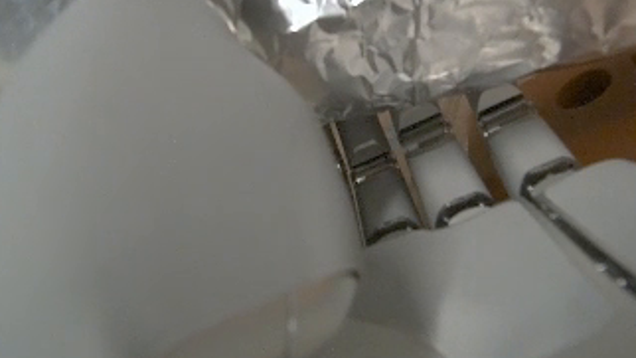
pixel (x=583, y=38) distance from lens = 9.2 centimeters
viewer distance to pixel (x=186, y=109) = 5.5 centimeters
pixel (x=500, y=341) camera distance = 5.5 centimeters
sensor-to-pixel (x=595, y=12) distance = 8.9 centimeters
pixel (x=465, y=50) depth (from camera) = 9.4 centimeters
pixel (x=79, y=80) depth (from camera) = 5.4 centimeters
pixel (x=589, y=196) distance to camera = 6.9 centimeters
